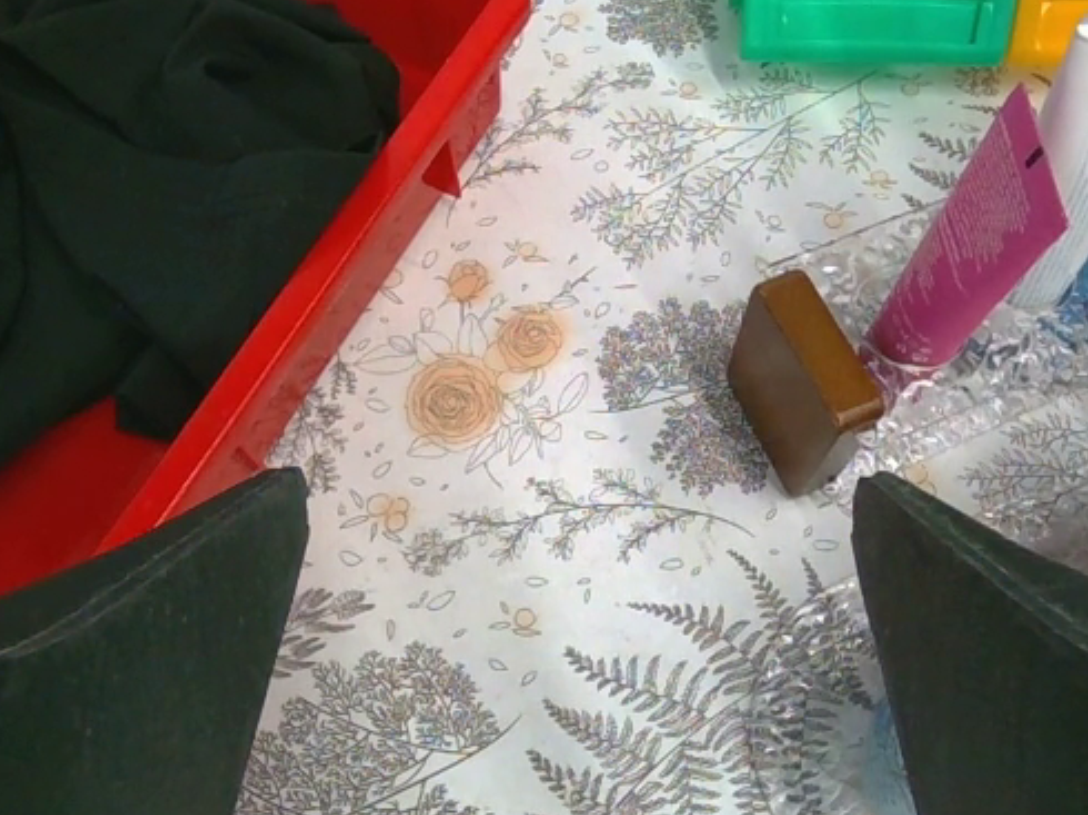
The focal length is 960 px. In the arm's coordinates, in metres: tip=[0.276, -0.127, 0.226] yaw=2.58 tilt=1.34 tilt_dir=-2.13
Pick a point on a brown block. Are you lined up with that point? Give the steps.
Brown block: at (802, 383)
Going straight down, the gripper lands at: (590, 686)
Gap right in the image ≈ 0.071 m
Gap up in the image ≈ 0.087 m
Image right, in the arm's axes = (cos(yaw), sin(yaw)) = (cos(2.58), sin(2.58)) = (-0.846, 0.533)
Image up, in the arm's axes = (-sin(yaw), cos(yaw)) = (-0.533, -0.846)
Move = gap right × image right + gap up × image up = 0.071 × (-0.846, 0.533) + 0.087 × (-0.533, -0.846) = (-0.106, -0.036) m
Goal = tip + move = (0.276, -0.127) + (-0.106, -0.036) = (0.170, -0.163) m
Distance to move = √((-0.106)² + (-0.036)²) = 0.112 m
Lined up (within 0.02 m)? 0.112 ≥ 0.02, so no
